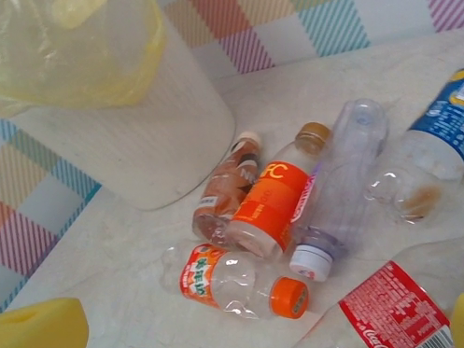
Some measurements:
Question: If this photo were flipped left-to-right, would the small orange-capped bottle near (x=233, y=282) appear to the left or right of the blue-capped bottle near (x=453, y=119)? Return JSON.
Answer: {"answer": "right"}

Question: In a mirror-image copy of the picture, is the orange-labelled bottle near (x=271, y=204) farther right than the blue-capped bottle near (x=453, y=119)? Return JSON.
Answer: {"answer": "yes"}

